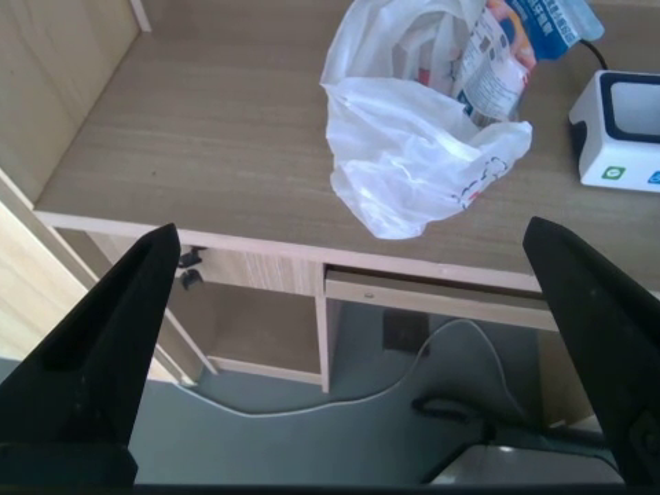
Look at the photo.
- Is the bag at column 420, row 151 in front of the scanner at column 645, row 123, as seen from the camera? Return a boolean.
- True
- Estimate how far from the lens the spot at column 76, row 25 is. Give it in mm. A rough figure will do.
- 501mm
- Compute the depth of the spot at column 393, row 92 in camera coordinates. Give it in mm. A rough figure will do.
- 424mm
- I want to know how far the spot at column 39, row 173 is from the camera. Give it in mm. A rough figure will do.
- 473mm
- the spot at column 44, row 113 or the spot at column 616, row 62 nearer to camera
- The spot at column 44, row 113
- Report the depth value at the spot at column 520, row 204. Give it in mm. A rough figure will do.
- 477mm
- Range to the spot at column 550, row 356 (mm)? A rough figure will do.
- 1035mm
